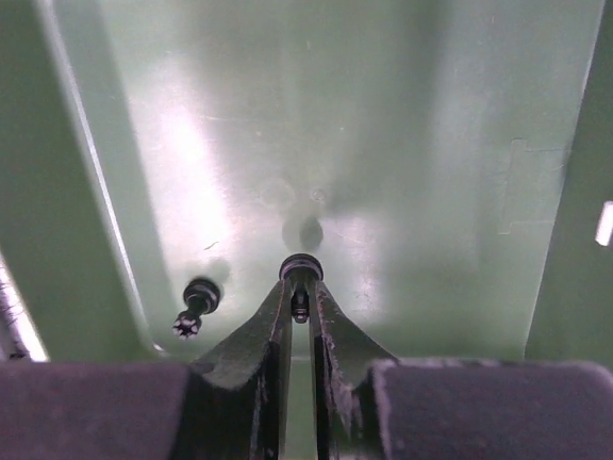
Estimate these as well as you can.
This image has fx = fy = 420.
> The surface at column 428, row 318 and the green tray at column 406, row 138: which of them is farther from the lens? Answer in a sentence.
I'd go with the surface at column 428, row 318.
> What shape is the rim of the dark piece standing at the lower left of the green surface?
Its rim is round.
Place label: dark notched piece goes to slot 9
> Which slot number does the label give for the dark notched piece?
The label gives slot 9.
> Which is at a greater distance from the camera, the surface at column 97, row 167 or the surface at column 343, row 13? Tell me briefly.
The surface at column 97, row 167.
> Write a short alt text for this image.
Black gripper fingers reach toward a small dark piece inside a shiny pale green container.
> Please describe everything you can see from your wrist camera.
I'm looking down into a pale green, shiny tray or box with raised sides and some scuffs on its floor. A small dark piece with a notched tip stands at the lower left, and another dark round piece is at the tips of my black gripper fingers. Light glares off the green surface, and the gripper fills the bottom of the view.
